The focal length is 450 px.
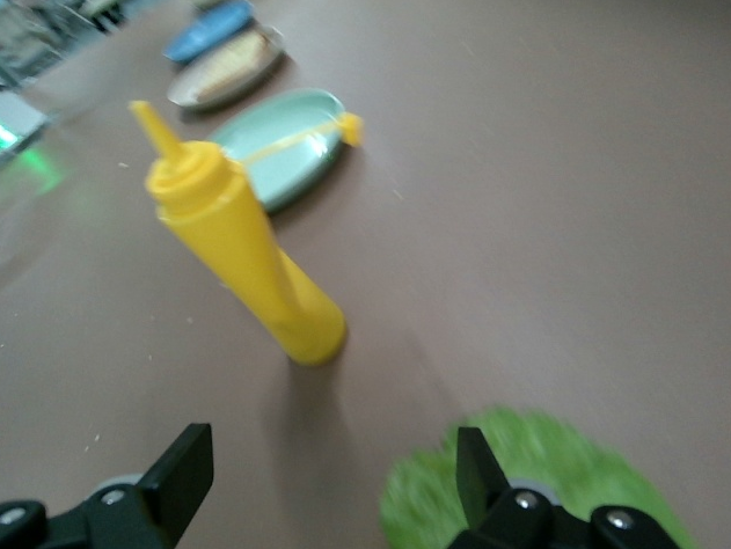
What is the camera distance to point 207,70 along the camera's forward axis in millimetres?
736

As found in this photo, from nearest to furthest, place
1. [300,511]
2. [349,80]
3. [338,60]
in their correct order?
[300,511] → [349,80] → [338,60]

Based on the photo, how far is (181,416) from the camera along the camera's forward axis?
1.024ft

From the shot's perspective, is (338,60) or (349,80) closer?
(349,80)

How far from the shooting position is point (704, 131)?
287 millimetres

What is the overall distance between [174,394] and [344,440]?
0.489 feet

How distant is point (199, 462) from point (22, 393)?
37.5 cm

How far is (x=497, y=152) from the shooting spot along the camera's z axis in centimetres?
35.4

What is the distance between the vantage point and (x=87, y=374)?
1.264ft

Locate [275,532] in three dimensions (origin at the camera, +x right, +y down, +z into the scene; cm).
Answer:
(-4.8, 13.6, 23.5)

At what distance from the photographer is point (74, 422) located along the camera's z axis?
1.159 feet

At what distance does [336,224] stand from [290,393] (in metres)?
0.15

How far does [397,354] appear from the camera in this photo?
274 millimetres

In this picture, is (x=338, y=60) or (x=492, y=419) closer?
(x=492, y=419)

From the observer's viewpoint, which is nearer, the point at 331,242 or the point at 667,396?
the point at 667,396

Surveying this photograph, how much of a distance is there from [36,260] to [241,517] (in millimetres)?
510

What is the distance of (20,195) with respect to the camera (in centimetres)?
77.4

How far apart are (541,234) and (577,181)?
0.169 feet

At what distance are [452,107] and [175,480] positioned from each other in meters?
0.39

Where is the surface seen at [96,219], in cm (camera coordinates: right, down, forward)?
(-35.1, -7.2, 58.2)

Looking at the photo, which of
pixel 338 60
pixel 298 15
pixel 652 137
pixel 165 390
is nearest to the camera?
pixel 652 137

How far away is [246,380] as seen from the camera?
30.9cm

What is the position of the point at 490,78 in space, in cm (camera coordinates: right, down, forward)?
(11.9, -18.7, 42.5)
